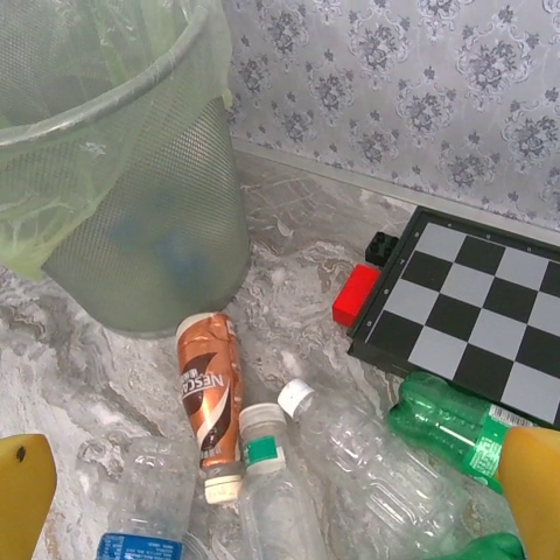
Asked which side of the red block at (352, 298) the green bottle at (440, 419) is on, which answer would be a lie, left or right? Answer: left
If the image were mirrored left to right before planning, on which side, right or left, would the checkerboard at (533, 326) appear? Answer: left
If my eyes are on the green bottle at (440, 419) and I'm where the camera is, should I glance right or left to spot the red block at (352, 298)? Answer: left
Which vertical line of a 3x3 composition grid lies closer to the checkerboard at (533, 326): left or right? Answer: right
